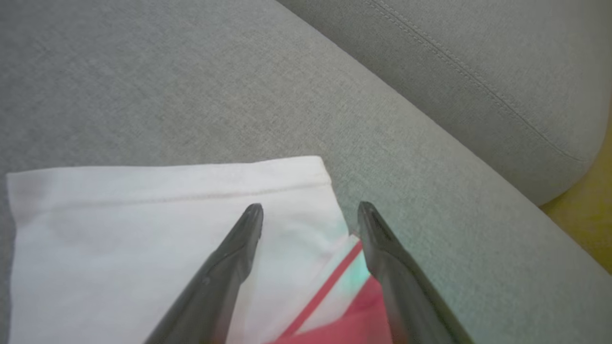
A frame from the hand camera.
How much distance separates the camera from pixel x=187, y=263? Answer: I'd say 10.6 centimeters.
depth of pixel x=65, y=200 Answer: About 10.3 centimeters from the camera.
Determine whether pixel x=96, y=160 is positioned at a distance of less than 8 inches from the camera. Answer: Yes
